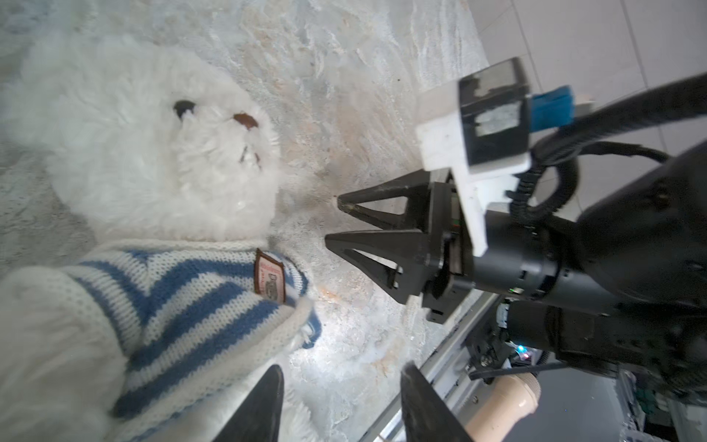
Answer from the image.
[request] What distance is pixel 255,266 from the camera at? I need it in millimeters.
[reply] 140
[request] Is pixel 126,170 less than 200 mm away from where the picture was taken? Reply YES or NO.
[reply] YES.
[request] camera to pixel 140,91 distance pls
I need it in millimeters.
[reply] 119
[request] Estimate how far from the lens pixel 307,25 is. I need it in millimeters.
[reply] 285
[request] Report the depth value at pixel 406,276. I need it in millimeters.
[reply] 173
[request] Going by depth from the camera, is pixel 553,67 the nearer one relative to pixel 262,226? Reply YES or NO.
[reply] NO.
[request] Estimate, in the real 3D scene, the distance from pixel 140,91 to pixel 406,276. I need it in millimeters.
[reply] 178
